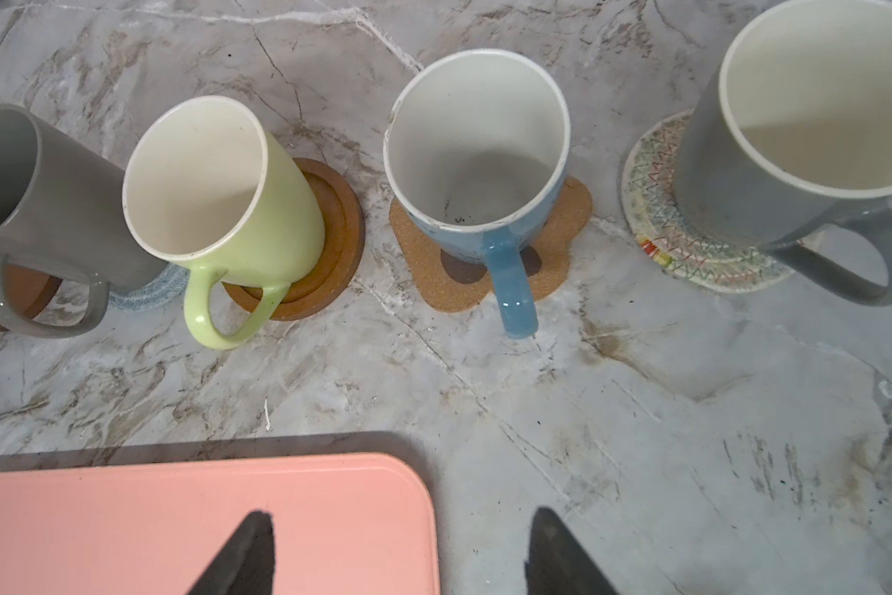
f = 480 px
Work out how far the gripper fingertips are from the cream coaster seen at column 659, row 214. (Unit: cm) 25 centimetres
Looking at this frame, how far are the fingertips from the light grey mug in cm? 27 centimetres
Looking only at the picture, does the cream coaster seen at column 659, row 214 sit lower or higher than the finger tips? higher
